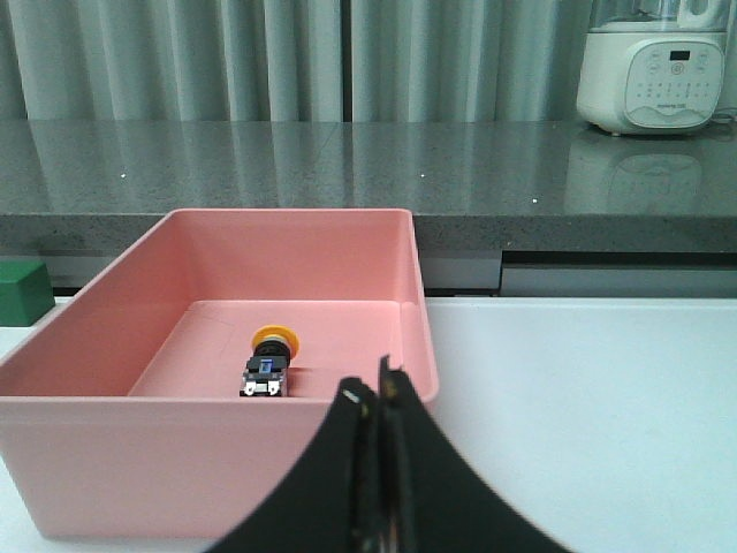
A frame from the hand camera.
**Question:** Sideways and up-down adjustment to point the claw at the pink bin at column 139, row 462?
**Answer:** 12.1 centimeters left, 13.0 centimeters down

**Question:** What's the approach-axis offset to the pink bin at column 139, row 462 from the fingertips?
**Answer:** 14.3 centimeters

